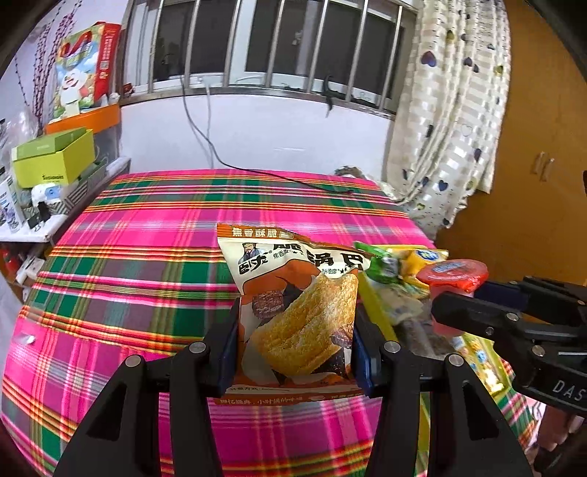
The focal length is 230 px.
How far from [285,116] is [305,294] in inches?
29.18

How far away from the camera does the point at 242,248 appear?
111 millimetres

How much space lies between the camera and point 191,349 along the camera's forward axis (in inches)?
2.89

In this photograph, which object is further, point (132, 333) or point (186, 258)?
point (186, 258)

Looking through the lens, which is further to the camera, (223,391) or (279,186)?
(279,186)

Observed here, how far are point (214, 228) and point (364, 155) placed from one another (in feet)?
2.207

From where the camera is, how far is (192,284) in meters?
0.259

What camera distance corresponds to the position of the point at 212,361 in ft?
0.231

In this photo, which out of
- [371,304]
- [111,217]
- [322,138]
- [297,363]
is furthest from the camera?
[322,138]

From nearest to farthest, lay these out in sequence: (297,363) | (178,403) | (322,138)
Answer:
(178,403)
(297,363)
(322,138)

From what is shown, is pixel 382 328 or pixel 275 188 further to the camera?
pixel 275 188

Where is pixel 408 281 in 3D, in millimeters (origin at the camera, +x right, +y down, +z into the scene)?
(157, 47, 273)

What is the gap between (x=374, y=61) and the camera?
1.986ft

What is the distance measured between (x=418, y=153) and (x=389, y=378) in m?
0.866

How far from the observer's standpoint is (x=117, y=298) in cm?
21.6

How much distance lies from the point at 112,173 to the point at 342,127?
0.806 meters

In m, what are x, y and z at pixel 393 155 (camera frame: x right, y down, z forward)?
(0.381, -0.342, 0.740)

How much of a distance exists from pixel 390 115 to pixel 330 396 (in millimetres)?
910

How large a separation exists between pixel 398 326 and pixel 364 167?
2.449 feet

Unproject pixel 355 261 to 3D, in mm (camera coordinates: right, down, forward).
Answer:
(32, 8, 112)

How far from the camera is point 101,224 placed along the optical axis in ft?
1.029

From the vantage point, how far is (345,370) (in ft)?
0.263

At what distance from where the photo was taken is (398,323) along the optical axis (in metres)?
0.215
